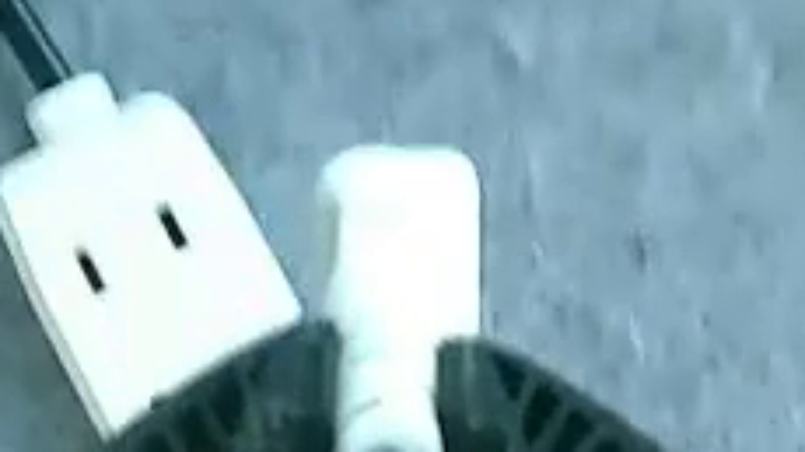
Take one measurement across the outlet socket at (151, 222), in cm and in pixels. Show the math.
True size ~ 3.0 cm
Endpoints: (27, 292), (228, 179)
Apparent size = sqrt((228 - 27)**2 + (292 - 179)**2) = 231 px
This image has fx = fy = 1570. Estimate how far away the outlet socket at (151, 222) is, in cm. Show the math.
Depth = focal length * true size / apparent size = 1570 * 3.0 / 231 = 20.4 cm
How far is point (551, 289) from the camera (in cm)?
22.5
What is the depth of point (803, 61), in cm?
23.1
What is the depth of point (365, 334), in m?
0.127
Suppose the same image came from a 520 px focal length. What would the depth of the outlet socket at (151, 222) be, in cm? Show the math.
Depth = focal length * true size / apparent size = 520 * 3.0 / 231 = 6.8 cm
